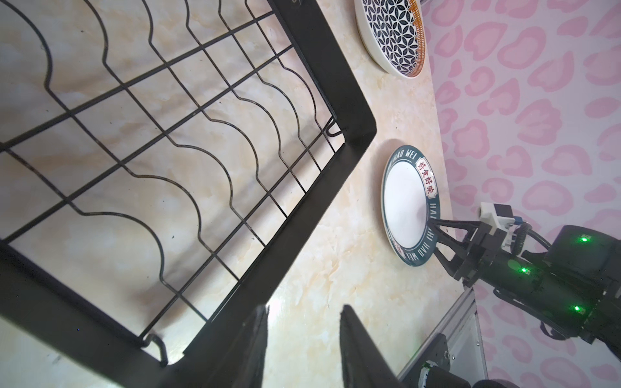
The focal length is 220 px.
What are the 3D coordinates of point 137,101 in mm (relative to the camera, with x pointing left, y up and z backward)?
(121, 63, -158)

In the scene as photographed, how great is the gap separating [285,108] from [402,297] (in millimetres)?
353

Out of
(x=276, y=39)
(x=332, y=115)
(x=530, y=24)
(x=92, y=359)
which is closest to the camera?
(x=92, y=359)

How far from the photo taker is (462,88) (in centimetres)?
54.9

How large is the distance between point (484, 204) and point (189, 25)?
1.685 ft

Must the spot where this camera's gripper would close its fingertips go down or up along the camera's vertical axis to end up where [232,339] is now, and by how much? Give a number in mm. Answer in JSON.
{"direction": "down", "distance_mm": 38}

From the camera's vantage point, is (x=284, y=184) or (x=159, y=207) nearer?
(x=159, y=207)

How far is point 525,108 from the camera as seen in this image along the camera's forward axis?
18.42 inches

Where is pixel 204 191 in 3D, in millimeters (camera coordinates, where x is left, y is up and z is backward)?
(86, 2, -190)

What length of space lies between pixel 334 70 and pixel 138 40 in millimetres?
177

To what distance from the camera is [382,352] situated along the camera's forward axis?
13.20 inches

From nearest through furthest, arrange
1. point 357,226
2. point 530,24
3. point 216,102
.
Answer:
point 216,102, point 357,226, point 530,24

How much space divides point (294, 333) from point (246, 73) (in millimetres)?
268

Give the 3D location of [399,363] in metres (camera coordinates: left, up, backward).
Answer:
(-0.161, -0.266, -0.362)

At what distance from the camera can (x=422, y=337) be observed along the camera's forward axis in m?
0.412

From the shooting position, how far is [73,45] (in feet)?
0.479

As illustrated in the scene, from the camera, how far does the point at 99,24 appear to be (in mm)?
155

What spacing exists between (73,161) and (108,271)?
0.072 metres

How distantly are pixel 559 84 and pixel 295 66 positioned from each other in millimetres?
544

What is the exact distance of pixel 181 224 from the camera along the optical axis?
17.8 centimetres

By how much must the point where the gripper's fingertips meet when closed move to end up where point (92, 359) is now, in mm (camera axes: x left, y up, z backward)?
(101, -24, -8)

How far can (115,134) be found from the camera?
15.4cm

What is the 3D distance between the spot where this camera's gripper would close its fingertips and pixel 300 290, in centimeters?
16.8

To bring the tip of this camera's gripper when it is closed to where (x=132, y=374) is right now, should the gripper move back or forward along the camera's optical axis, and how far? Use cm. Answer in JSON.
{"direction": "forward", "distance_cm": 2.2}

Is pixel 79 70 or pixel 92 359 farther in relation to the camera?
pixel 79 70

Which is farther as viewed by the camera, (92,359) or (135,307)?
(135,307)

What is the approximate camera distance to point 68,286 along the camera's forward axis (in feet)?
0.453
